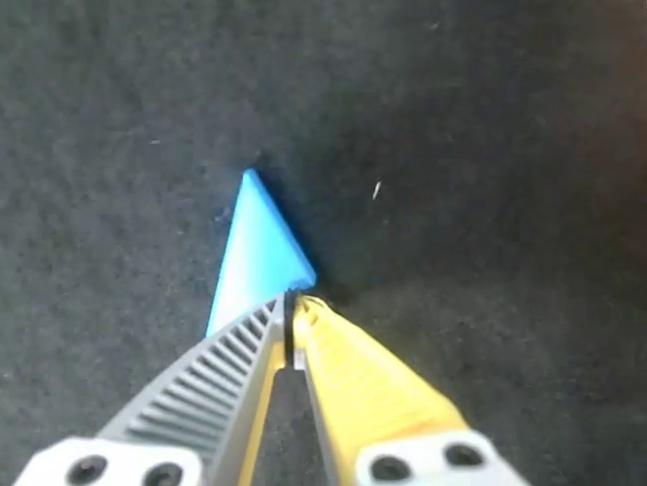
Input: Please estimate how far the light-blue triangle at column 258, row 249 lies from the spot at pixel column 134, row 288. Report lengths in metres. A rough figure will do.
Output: 0.04
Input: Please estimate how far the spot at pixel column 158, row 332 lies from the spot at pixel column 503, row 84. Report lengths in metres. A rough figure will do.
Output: 0.11
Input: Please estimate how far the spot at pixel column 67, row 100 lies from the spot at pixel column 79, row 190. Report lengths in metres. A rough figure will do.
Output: 0.02
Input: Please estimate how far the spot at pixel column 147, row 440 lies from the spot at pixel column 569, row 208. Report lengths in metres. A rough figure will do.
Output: 0.11
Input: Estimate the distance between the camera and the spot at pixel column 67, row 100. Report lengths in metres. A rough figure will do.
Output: 0.11
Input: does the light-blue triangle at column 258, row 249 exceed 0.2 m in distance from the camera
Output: Nope.
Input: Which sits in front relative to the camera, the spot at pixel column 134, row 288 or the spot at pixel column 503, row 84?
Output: spot at pixel column 503, row 84
